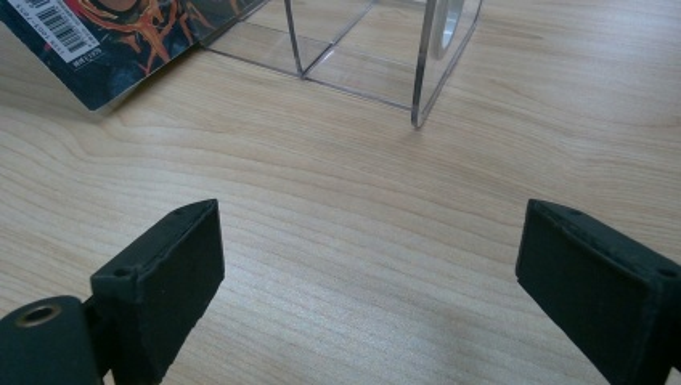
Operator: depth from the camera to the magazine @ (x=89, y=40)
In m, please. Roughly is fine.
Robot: 0.19 m or so.
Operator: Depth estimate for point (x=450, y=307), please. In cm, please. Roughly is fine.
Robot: Estimated at 13 cm.
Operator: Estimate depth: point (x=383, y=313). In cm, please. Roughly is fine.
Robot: The camera is 13 cm from point (x=383, y=313).
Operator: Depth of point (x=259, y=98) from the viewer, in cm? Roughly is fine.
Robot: 21 cm or so.
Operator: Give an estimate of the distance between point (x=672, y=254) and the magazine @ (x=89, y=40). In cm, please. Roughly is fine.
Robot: 30 cm
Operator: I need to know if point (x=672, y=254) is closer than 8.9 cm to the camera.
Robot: Nope
